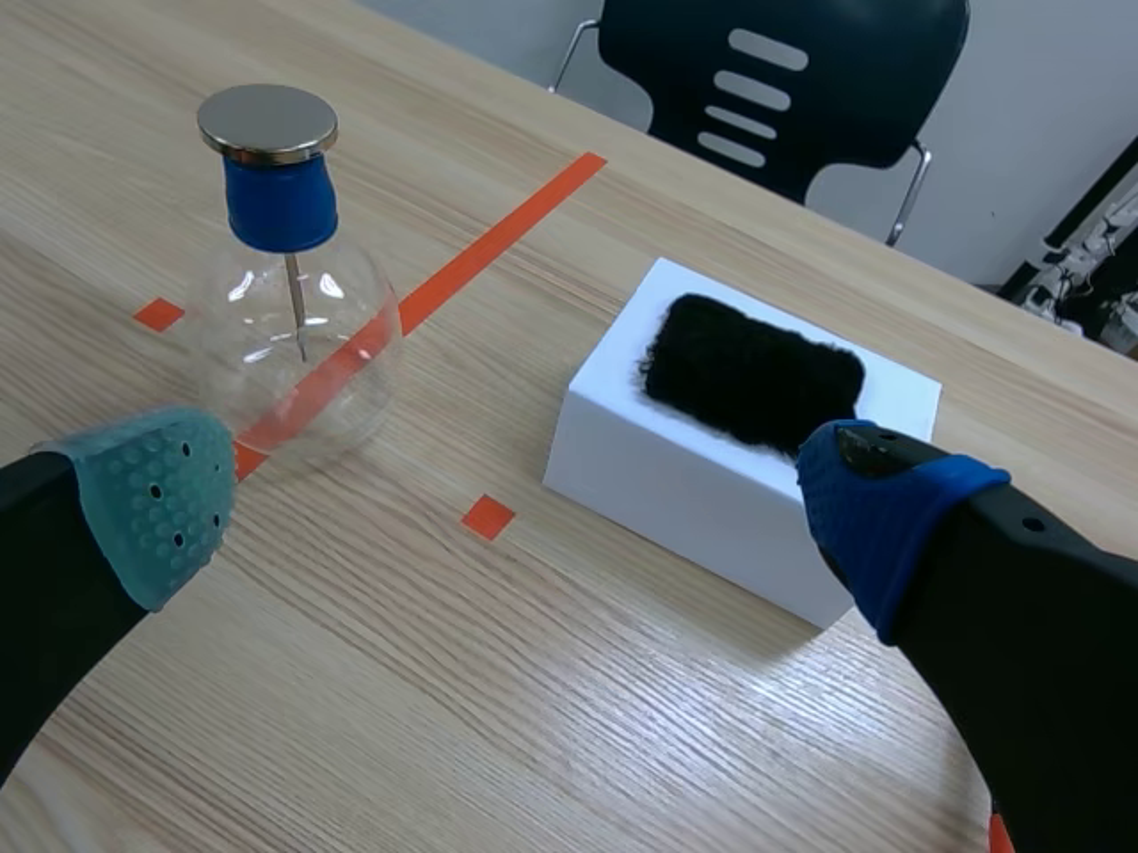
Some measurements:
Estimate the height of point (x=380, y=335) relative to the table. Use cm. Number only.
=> 6.6
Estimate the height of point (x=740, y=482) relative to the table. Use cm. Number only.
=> 7.3
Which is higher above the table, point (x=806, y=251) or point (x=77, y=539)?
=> point (x=77, y=539)
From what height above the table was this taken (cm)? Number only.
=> 29.7
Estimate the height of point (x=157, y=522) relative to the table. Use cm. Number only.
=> 20.1
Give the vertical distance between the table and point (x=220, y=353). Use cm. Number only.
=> 7.0
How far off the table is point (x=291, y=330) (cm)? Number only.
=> 8.2
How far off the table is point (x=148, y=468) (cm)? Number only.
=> 20.9
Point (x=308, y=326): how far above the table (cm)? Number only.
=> 8.3
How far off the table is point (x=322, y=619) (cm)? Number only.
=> 0.0
